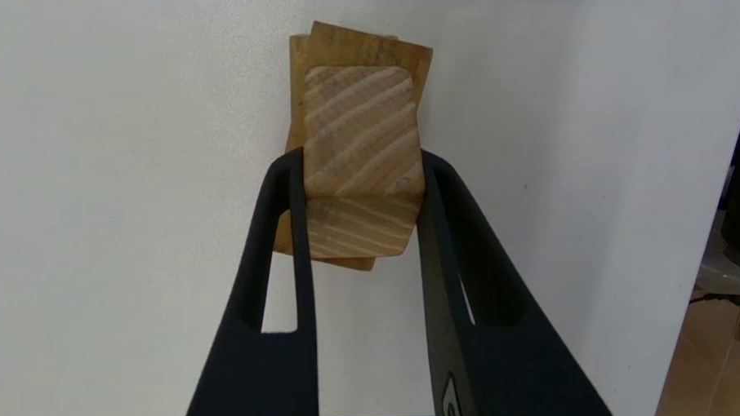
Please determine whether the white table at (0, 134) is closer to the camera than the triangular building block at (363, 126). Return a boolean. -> False
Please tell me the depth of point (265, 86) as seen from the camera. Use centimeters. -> Approximately 16.0 cm
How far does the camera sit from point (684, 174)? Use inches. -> Approximately 7.0 in
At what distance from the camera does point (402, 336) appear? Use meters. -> Approximately 0.191 m
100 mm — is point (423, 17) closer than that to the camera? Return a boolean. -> False
